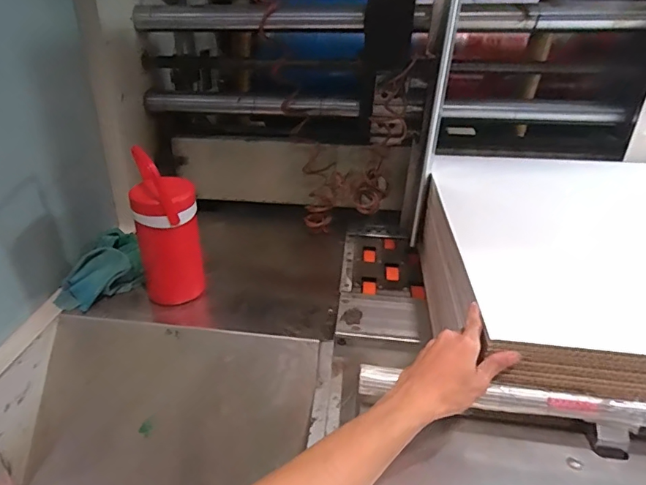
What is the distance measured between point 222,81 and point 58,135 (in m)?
0.857

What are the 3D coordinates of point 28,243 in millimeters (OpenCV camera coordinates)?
(-560, 3, 833)

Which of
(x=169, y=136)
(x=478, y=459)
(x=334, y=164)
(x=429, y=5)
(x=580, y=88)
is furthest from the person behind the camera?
(x=580, y=88)

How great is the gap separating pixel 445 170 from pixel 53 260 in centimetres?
83.6

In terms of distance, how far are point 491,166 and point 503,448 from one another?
68.7 centimetres

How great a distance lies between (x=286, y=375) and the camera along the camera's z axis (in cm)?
81.2

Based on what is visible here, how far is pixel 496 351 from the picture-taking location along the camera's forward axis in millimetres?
518

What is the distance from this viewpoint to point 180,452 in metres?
0.785

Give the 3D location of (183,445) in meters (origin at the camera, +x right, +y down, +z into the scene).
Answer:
(-0.243, 0.351, 0.788)

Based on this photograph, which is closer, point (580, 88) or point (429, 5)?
point (429, 5)

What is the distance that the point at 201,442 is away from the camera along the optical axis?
31.07 inches

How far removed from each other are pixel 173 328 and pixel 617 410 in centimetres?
66.1

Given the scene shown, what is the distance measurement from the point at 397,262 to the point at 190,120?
704 millimetres

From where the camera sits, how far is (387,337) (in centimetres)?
84.6

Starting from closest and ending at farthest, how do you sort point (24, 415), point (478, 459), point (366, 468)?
point (366, 468) → point (478, 459) → point (24, 415)

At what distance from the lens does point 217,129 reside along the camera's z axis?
138.0 centimetres

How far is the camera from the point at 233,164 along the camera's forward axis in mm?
1227

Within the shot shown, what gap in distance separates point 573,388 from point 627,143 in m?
0.749

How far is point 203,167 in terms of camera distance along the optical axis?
1232 millimetres

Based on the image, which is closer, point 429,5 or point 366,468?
point 366,468

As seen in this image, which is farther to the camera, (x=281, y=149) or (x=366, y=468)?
(x=281, y=149)

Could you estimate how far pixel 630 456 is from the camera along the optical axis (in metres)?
0.526

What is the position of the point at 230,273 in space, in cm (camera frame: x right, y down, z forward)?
(-21.2, 6.9, 103.2)
